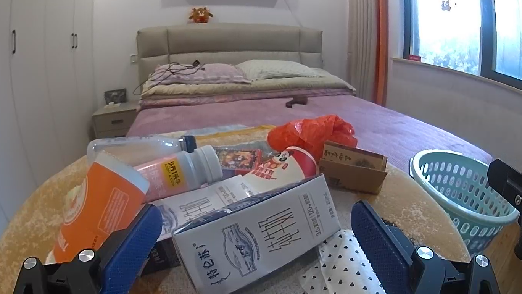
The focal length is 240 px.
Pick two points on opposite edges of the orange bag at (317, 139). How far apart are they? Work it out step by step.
Physical size: about 13.2 cm
Edge pixels: (270, 146), (354, 134)
Size in pixels = sqrt((354 - 270)^2 + (146 - 134)^2) = 85 px
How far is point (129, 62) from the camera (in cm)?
202.1
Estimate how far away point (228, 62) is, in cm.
206.2
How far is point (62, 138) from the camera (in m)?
1.248
